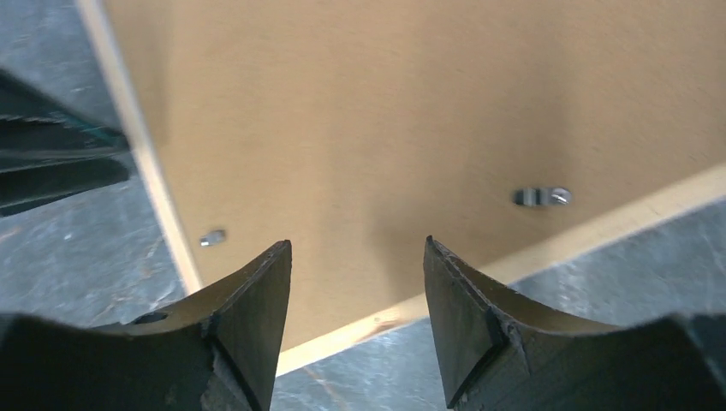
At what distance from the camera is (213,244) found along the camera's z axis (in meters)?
0.241

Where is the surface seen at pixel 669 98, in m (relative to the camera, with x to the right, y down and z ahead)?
(0.126, -0.044, 0.150)

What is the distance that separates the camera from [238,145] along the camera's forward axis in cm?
23.5

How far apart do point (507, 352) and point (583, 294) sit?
0.439 ft

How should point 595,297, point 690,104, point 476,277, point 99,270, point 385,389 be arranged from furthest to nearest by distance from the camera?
point 99,270 > point 385,389 > point 595,297 > point 690,104 > point 476,277

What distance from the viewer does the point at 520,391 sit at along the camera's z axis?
0.061 meters

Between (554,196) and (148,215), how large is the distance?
28.2 centimetres

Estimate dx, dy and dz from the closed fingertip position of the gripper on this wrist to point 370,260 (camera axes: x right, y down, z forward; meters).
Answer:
(0.006, 0.012, 0.049)

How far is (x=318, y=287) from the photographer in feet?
0.686

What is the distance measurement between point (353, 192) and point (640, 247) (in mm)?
137

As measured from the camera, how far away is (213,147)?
244 millimetres

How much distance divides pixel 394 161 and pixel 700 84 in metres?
0.130

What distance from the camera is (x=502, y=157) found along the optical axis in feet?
0.572

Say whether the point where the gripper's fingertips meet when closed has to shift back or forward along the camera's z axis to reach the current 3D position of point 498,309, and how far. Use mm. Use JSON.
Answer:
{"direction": "back", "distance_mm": 71}

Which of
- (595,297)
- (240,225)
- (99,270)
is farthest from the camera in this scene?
(99,270)

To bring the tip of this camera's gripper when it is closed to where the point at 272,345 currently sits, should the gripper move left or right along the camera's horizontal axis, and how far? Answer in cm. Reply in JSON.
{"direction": "left", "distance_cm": 2.6}

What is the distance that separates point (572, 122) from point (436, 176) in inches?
2.54

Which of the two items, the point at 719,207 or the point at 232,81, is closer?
the point at 719,207

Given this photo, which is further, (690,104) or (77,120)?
(77,120)

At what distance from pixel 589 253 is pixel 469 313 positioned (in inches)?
4.58

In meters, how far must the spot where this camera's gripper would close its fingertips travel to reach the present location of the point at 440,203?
0.058

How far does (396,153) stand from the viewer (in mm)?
194

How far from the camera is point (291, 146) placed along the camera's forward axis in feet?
0.720

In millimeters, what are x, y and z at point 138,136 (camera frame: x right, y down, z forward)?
(-165, -52, 273)

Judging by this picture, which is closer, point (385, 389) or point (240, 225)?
point (385, 389)

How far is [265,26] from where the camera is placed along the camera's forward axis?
22.7 centimetres

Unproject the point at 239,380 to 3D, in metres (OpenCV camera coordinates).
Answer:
(-0.028, 0.039, 0.084)
